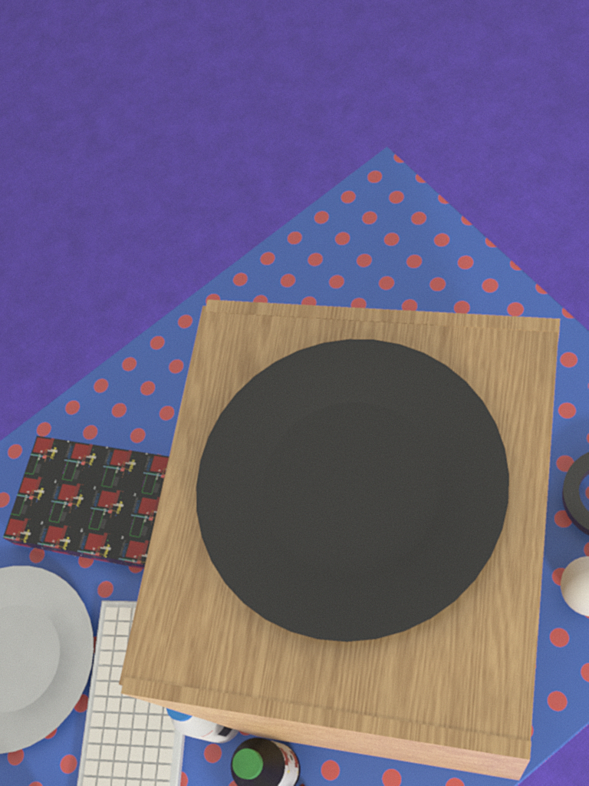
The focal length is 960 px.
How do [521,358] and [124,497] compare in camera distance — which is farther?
[124,497]

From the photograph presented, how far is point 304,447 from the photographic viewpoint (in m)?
0.808

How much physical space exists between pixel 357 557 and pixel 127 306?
6.130 ft

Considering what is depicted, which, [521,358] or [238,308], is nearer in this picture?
[521,358]

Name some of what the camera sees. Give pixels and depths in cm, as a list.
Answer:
- plate (352,490): 78.5 cm

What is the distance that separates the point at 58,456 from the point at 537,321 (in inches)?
30.57

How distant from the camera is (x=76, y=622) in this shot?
1277 mm

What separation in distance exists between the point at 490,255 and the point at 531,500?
2.283 feet

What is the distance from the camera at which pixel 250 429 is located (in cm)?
81.7

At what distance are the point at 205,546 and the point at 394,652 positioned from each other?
0.172 m

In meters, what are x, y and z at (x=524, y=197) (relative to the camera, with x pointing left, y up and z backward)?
(-0.581, 0.492, -2.426)

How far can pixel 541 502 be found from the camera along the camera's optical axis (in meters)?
0.755

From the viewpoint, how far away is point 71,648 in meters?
1.267

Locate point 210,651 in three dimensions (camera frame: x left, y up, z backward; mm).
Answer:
(66, -204, -760)

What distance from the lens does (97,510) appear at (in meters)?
1.311

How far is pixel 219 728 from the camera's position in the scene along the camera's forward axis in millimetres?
1119

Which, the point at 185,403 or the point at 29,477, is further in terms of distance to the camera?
the point at 29,477

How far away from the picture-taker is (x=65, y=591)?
129.5 cm
